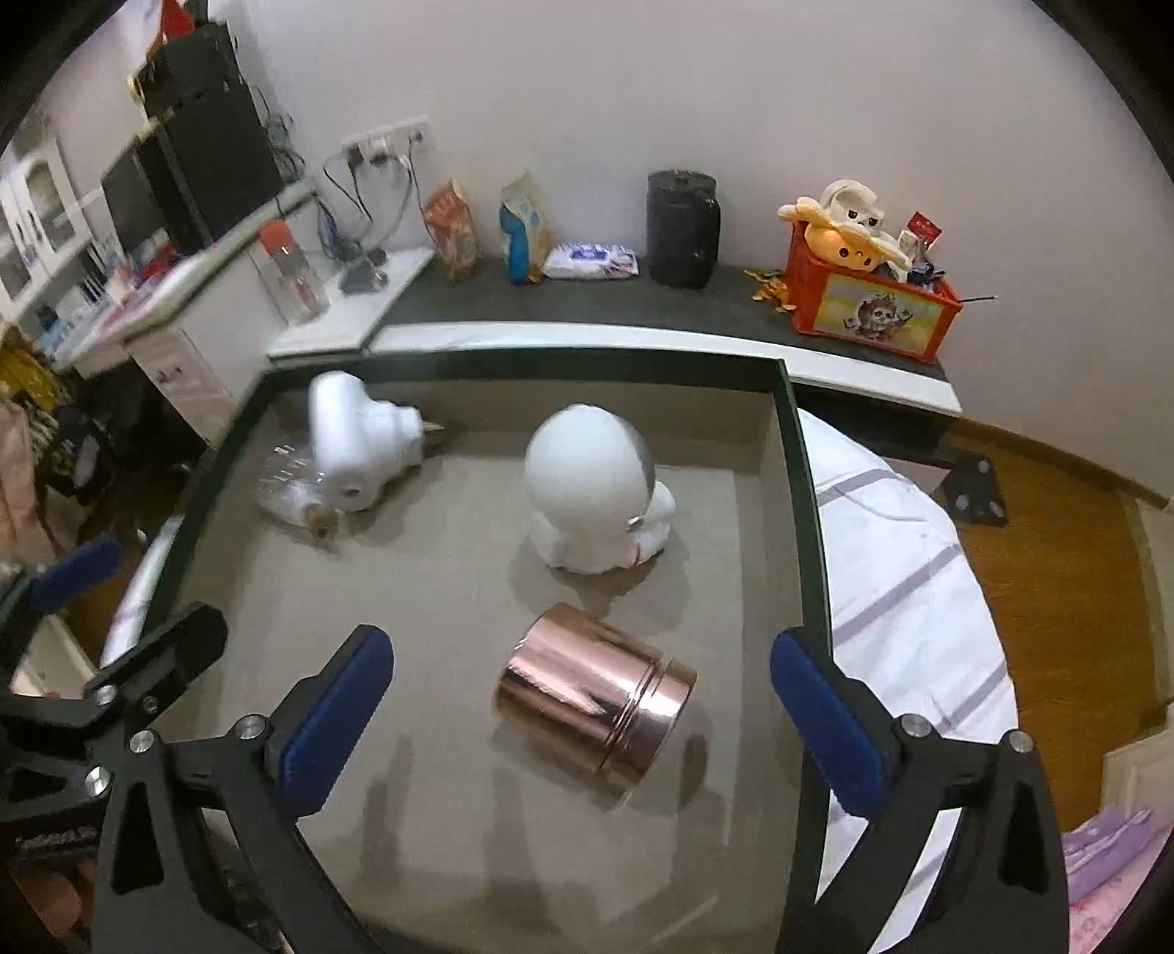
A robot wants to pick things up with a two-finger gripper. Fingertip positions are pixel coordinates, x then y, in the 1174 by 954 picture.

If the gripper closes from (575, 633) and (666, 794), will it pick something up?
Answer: No

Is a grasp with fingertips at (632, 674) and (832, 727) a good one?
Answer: No

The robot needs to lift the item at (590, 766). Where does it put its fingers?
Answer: [[510, 650], [691, 749]]

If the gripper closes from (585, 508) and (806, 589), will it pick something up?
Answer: No

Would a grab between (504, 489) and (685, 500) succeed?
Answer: Yes

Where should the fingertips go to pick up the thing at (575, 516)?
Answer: [[501, 456], [701, 534]]

